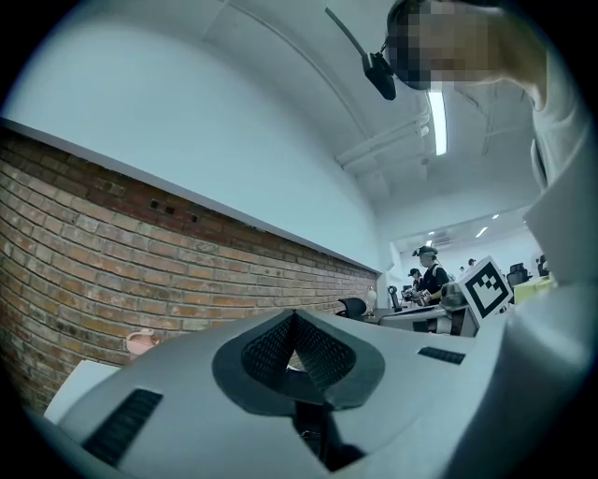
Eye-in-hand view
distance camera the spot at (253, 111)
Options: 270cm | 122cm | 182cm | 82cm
82cm
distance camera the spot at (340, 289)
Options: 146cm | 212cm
146cm
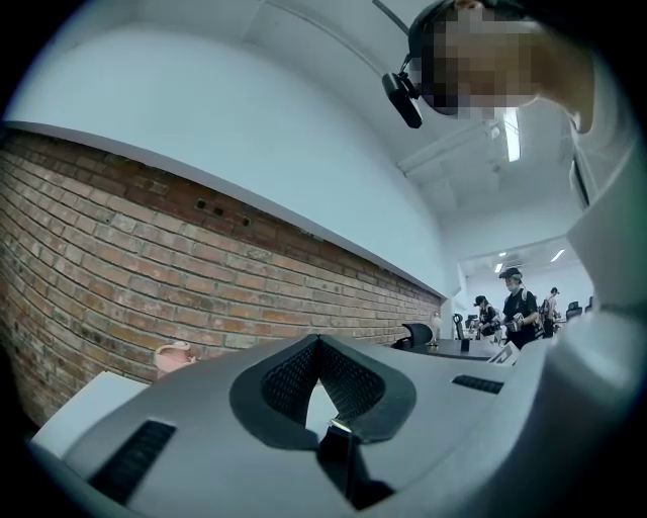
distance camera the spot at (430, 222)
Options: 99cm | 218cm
218cm
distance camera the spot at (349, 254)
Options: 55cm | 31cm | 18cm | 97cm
97cm
